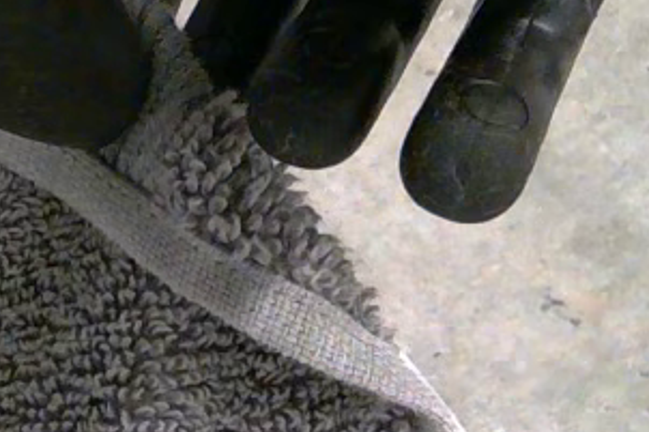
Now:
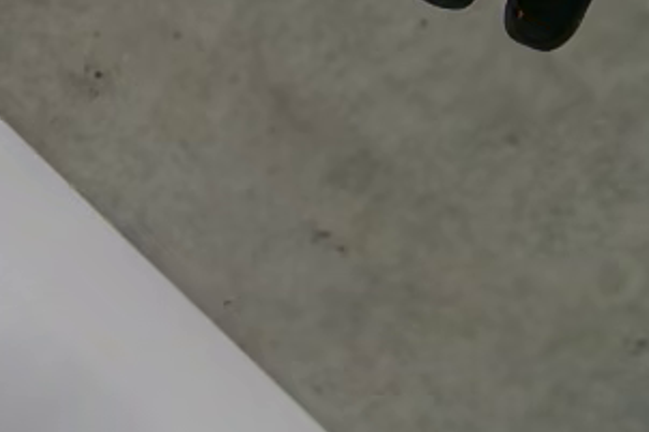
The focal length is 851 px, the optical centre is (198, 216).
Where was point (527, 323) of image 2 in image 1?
out of view
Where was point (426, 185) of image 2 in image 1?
out of view
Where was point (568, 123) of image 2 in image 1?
out of view
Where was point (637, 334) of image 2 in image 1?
out of view
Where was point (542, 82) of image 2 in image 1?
out of view
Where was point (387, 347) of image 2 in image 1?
out of view
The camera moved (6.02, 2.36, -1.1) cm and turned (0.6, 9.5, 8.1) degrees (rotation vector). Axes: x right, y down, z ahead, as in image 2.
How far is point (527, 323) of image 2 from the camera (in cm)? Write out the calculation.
Same point in image 1: out of view, so can't triangulate
Depth ~ 59.4 cm
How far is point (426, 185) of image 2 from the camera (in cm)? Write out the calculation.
Same point in image 1: out of view, so can't triangulate
Depth ~ 58.9 cm
